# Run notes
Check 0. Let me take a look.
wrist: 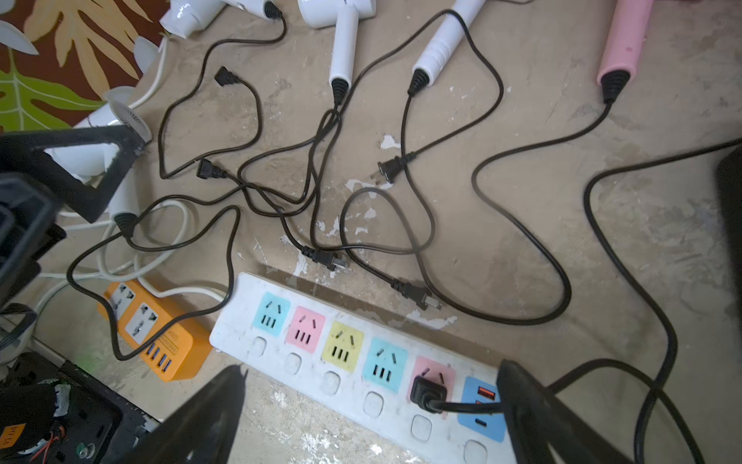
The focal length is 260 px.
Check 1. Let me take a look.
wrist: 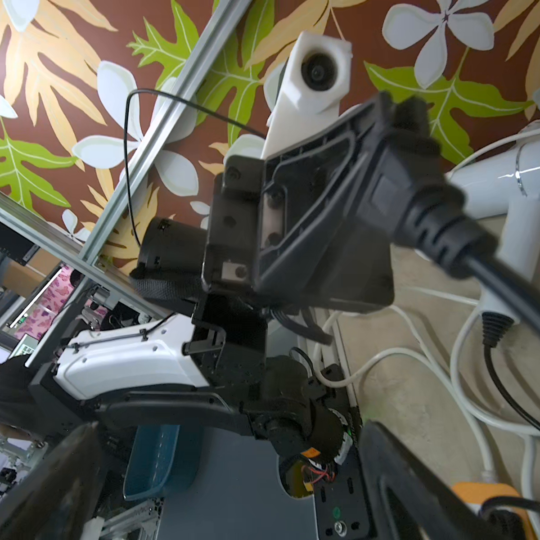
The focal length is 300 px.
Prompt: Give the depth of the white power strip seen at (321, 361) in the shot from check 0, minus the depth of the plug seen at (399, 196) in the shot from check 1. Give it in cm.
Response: 16.6 cm.

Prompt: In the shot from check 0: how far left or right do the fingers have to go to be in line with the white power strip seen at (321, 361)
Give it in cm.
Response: 4.6 cm to the left.

